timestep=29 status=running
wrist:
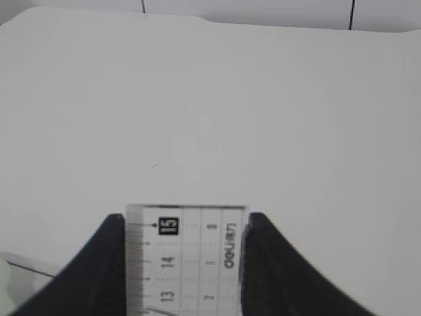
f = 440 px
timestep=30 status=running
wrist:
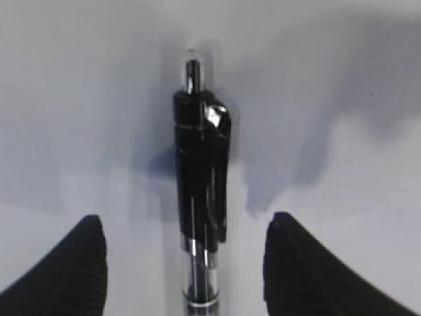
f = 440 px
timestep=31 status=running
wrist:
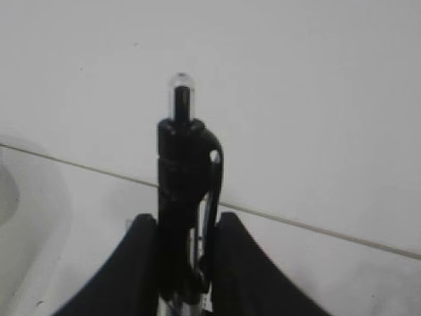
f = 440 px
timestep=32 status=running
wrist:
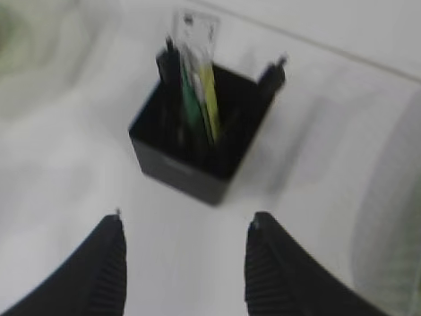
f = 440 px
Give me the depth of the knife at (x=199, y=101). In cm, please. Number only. 30.3
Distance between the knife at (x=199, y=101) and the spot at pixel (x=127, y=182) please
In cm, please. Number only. 10.9
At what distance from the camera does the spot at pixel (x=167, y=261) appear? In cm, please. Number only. 35.2
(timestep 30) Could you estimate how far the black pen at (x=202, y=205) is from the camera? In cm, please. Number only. 12.7
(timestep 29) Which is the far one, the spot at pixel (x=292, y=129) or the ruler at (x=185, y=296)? spot at pixel (x=292, y=129)
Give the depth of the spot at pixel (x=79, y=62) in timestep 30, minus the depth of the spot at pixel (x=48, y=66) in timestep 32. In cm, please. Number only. -28.4
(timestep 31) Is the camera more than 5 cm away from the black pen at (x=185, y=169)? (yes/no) yes
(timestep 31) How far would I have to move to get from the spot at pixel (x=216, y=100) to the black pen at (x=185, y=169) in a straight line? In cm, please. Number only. 30.7
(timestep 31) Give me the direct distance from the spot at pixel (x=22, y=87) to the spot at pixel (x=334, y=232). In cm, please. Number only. 31.7
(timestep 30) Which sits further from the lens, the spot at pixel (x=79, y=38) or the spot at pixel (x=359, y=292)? spot at pixel (x=79, y=38)
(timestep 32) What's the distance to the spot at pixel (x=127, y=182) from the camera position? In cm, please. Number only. 36.9
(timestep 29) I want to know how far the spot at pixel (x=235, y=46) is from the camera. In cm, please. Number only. 74.0
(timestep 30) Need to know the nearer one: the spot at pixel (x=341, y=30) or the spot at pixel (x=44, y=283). spot at pixel (x=44, y=283)
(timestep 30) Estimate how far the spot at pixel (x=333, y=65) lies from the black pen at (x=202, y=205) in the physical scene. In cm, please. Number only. 5.3
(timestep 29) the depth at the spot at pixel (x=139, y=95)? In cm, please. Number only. 64.6
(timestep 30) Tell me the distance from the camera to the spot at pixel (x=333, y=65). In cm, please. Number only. 12.1
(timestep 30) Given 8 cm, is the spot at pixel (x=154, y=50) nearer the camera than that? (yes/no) no
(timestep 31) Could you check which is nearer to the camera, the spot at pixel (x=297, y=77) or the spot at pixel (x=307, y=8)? spot at pixel (x=297, y=77)
